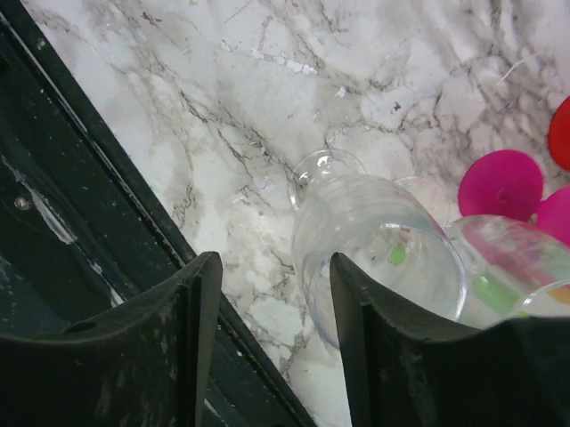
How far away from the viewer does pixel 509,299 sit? roughly 135 millimetres
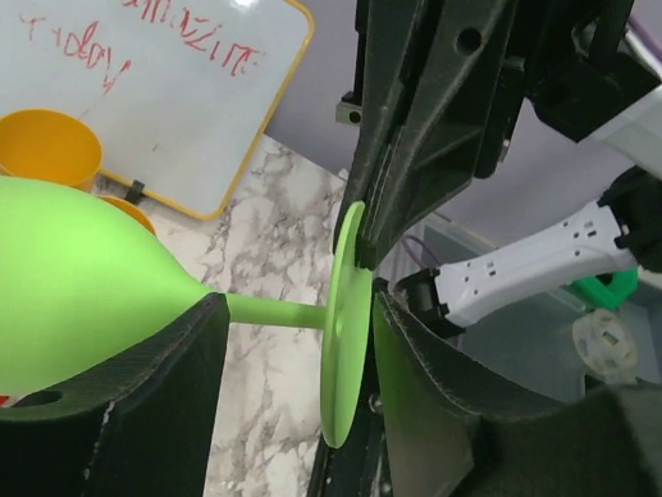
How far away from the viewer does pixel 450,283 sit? roughly 570 millimetres
